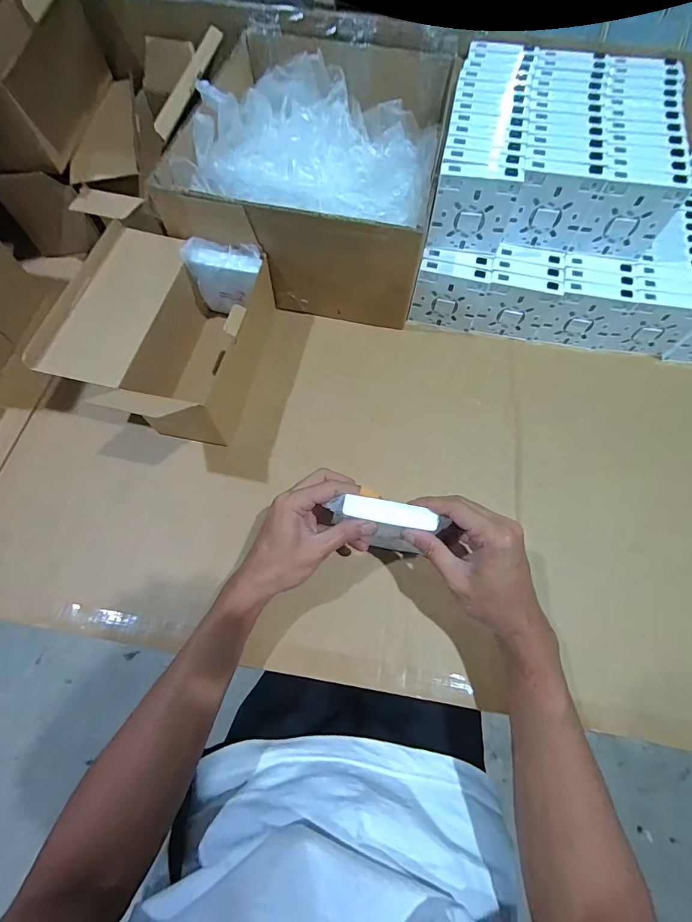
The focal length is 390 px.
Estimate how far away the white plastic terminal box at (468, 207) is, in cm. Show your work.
Endpoints: (431, 208), (512, 218)
True size ≈ 9.3 cm
Size in pixels = √((512 - 431)² + (218 - 208)²) = 82 px
Depth = focal length · true size / size in pixels = 390 · 9.3 / 82 = 44.2 cm
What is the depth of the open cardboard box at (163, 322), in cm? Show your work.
Endpoints: (45, 315), (251, 384)
True size ≈ 25.9 cm
Size in pixels = √((251 - 45)² + (384 - 315)²) = 217 px
Depth = focal length · true size / size in pixels = 390 · 25.9 / 217 = 46.5 cm
